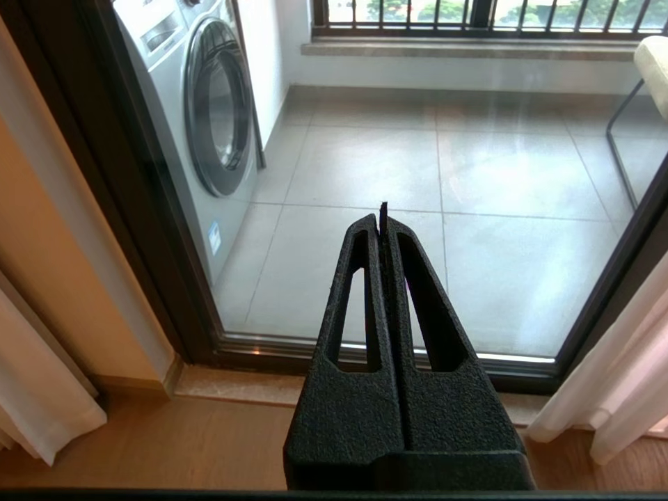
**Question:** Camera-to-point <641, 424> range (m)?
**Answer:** 0.885

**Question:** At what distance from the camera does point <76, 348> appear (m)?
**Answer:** 1.083

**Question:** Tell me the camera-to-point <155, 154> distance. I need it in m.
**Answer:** 0.807

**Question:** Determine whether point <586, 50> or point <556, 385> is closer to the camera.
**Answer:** point <586, 50>

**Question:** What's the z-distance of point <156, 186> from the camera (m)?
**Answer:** 0.844

